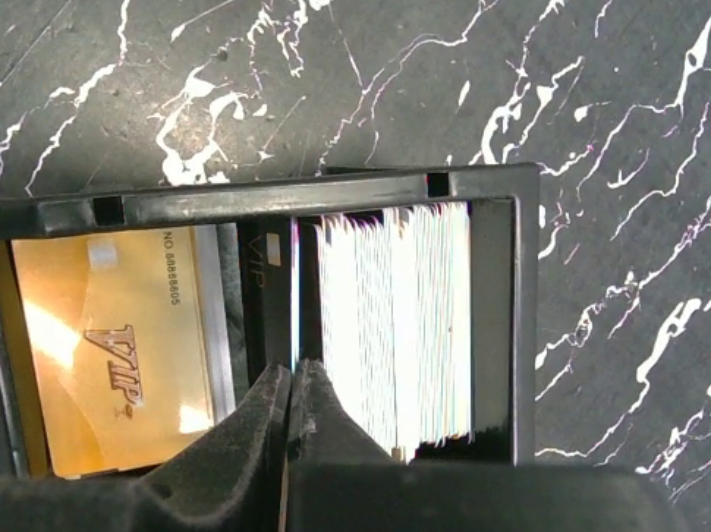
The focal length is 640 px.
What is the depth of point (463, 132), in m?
0.265
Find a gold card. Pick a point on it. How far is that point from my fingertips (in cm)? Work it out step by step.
Where the fingertips would meet: pixel (291, 375), depth ~ 14.9 cm
Gold card: pixel (106, 285), depth ~ 20.7 cm
Forward = object depth - fingertip depth = 20.7 - 14.9 = 5.8 cm
Right of the fingertips ~ -6.4 cm
Down from the fingertips ~ -2.2 cm
Straight-line distance = sqrt(forward**2 + right**2 + down**2) = sqrt(5.8**2 + (-6.4)**2 + (-2.2)**2) = 8.9 cm
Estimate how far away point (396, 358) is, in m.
0.211
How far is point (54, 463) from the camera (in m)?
0.212
